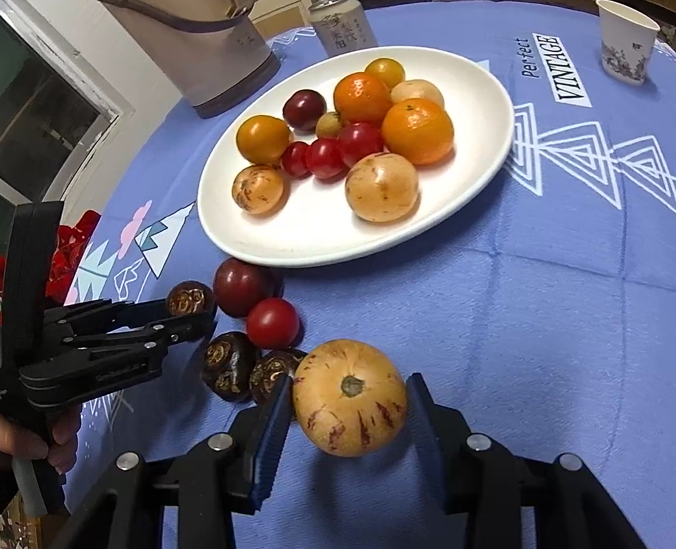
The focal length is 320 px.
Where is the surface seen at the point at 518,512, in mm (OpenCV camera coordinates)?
(38, 49, 45)

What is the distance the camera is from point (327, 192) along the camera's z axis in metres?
0.23

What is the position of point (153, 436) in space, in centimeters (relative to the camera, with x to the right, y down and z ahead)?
(-15.3, 12.8, 20.3)

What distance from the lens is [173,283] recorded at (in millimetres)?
267

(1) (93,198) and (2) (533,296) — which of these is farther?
(1) (93,198)

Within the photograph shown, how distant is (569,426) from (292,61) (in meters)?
0.53

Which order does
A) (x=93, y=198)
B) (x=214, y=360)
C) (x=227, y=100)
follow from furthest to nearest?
(x=93, y=198) > (x=227, y=100) > (x=214, y=360)

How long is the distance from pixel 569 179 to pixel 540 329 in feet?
0.36

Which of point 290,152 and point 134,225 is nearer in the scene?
point 290,152

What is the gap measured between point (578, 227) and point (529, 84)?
166mm

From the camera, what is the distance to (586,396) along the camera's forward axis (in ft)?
0.37

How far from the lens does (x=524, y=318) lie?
0.14 m

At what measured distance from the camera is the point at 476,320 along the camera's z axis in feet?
0.51

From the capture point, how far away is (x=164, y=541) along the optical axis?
0.15m

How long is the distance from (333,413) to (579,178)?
0.692ft

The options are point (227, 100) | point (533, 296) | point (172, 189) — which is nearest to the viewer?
point (533, 296)

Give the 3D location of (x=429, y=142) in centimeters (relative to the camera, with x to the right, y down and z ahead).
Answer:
(5.5, -8.3, 17.9)

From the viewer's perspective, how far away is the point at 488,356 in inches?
5.68

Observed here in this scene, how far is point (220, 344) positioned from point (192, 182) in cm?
23.5

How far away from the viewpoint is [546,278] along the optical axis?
0.15 metres

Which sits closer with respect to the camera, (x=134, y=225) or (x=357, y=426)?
(x=357, y=426)

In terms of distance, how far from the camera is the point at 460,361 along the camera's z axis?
0.15m

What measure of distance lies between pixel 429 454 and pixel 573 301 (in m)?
0.12
